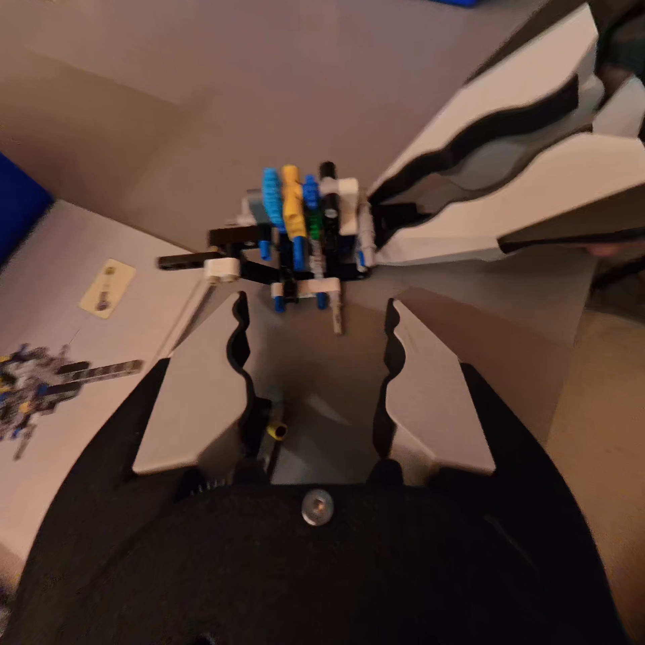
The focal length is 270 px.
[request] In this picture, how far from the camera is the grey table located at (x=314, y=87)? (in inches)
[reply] 7.9 in
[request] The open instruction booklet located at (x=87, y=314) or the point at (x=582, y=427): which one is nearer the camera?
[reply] the point at (x=582, y=427)
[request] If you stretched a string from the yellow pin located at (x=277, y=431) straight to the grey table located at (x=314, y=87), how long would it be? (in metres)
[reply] 0.239 m
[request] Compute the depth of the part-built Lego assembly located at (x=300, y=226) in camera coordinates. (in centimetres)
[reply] 11.9 cm
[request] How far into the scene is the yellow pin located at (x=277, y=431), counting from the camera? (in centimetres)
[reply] 13.9 cm
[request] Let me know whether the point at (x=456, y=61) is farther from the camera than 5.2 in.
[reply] yes
